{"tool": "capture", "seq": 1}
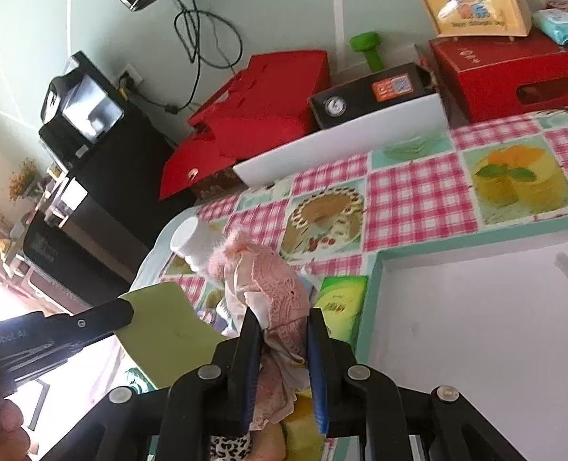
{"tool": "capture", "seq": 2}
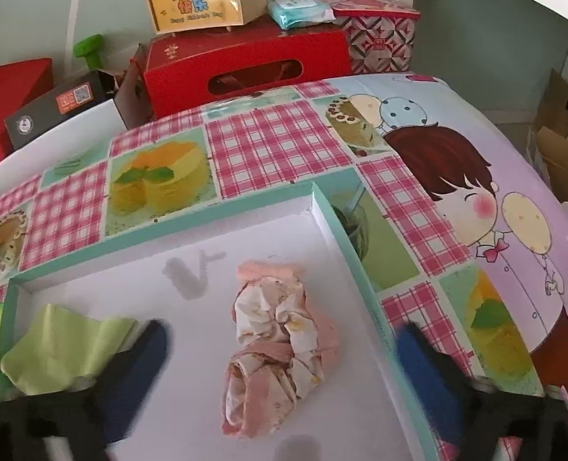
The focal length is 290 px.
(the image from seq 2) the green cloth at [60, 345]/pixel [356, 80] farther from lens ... pixel [356, 80]
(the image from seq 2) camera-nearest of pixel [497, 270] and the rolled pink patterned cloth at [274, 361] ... rolled pink patterned cloth at [274, 361]
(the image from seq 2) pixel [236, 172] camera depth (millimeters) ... 262
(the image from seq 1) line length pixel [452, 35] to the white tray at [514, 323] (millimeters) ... 541
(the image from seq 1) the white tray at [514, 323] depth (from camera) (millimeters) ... 159
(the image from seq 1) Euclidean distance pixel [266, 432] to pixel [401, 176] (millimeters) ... 309
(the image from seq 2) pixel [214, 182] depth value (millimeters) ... 258
